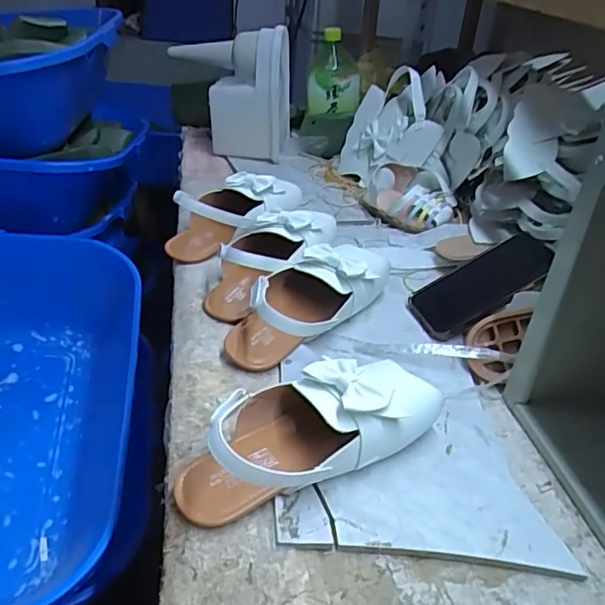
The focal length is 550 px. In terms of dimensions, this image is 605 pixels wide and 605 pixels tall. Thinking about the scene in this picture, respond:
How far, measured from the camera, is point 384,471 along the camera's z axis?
0.420 metres

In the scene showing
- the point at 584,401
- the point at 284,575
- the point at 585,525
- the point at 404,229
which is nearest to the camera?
the point at 284,575

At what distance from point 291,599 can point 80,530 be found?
494mm

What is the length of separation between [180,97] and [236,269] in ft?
1.926

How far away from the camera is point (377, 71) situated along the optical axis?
39.48 inches

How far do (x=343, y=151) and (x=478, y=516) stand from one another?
62.9 cm

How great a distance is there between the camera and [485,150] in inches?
28.04

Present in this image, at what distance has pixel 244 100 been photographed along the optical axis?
2.786 feet

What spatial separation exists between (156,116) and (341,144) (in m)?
0.515

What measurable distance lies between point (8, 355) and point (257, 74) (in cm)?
60.9

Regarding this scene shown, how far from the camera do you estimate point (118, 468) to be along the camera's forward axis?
79.1 centimetres

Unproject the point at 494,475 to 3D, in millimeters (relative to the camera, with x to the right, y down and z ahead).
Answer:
(149, 134, 428)

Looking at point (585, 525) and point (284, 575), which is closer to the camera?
point (284, 575)

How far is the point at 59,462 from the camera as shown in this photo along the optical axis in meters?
0.799

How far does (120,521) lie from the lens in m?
0.703

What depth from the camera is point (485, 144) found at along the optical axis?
2.328 feet

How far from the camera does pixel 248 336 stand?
0.530 m

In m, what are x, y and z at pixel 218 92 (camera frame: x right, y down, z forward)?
(-0.131, -0.326, 0.858)

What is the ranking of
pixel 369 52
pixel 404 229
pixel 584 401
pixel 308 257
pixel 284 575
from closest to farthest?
1. pixel 284 575
2. pixel 584 401
3. pixel 308 257
4. pixel 404 229
5. pixel 369 52

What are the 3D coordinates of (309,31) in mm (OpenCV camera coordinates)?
(17, -658, 1341)

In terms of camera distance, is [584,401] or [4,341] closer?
[584,401]

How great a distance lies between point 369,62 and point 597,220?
28.62 inches

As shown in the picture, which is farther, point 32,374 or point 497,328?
point 32,374
